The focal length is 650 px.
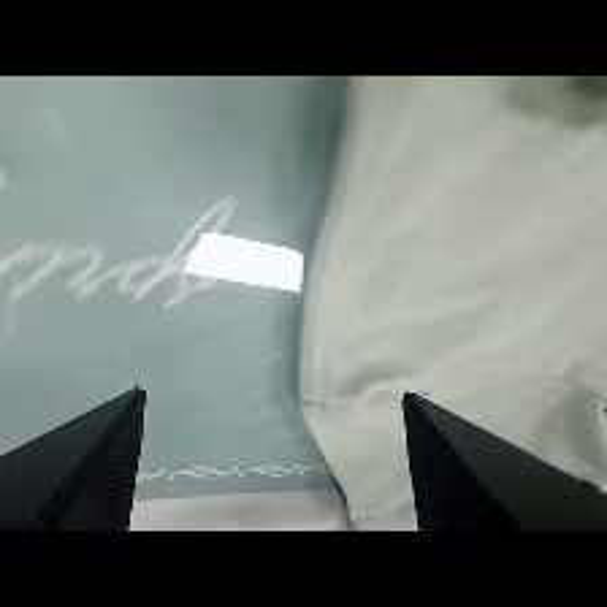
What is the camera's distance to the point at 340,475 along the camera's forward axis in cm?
36.0

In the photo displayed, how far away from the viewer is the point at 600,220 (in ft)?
0.911

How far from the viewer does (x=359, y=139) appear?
8.15 inches

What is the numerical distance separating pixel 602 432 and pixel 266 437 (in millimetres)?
251

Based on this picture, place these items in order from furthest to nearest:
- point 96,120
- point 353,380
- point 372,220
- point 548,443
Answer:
point 548,443 > point 353,380 > point 372,220 > point 96,120

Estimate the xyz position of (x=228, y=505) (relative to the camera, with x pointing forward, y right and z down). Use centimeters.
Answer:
(34.5, -2.9, 10.2)

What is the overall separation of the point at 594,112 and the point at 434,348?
121 millimetres

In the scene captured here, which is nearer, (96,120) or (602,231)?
(96,120)

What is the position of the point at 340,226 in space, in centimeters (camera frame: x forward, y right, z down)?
(23.2, 2.0, -3.1)

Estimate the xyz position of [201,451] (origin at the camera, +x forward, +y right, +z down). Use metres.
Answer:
(0.303, -0.038, 0.064)

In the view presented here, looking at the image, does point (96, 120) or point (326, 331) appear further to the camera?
point (326, 331)

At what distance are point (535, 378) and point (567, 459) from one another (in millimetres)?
134

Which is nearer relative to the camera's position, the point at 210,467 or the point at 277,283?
the point at 277,283

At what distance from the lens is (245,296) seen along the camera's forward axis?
9.57 inches

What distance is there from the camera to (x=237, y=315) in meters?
0.249

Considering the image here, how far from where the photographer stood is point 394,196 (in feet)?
0.755

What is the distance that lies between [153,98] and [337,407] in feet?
0.592

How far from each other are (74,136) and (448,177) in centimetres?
12.8

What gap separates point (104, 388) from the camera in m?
0.253

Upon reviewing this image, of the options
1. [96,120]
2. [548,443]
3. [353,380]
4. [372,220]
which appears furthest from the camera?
[548,443]

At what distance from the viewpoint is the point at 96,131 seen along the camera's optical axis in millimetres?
182

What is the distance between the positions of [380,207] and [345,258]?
2.5 cm

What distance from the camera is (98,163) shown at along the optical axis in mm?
189
